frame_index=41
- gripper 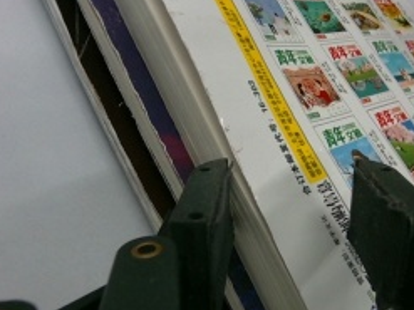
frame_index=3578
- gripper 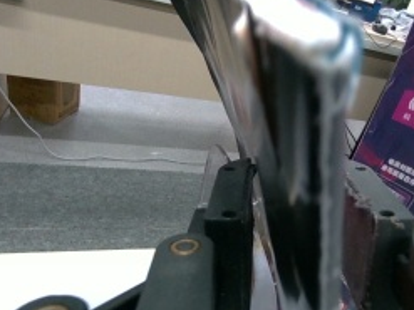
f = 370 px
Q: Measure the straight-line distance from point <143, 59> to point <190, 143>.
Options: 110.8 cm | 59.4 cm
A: 59.4 cm
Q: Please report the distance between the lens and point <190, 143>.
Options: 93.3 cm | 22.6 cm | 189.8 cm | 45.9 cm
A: 189.8 cm
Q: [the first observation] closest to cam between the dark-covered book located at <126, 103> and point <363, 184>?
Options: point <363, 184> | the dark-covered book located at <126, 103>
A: point <363, 184>
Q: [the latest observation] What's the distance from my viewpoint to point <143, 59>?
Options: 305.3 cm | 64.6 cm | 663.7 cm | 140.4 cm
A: 140.4 cm
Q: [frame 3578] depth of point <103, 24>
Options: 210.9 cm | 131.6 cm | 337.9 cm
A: 131.6 cm
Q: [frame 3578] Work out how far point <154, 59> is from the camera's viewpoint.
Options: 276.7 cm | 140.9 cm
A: 140.9 cm
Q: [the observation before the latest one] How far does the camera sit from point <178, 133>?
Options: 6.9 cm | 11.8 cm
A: 11.8 cm
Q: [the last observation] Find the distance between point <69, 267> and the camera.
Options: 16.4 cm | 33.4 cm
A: 33.4 cm
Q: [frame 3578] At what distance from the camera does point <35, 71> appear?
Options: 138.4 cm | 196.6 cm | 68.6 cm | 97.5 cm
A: 138.4 cm
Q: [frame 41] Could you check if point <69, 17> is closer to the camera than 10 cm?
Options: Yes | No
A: No
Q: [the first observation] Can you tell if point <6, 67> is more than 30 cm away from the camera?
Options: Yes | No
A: No
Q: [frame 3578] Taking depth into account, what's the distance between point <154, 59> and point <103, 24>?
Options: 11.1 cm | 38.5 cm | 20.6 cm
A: 20.6 cm
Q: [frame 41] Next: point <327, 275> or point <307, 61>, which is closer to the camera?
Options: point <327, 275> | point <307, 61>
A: point <327, 275>
